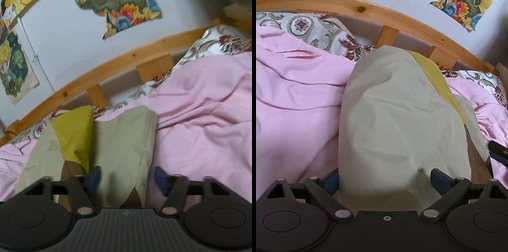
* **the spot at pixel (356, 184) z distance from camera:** 115 mm.
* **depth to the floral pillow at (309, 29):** 254 mm.
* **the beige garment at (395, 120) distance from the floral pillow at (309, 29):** 296 mm.
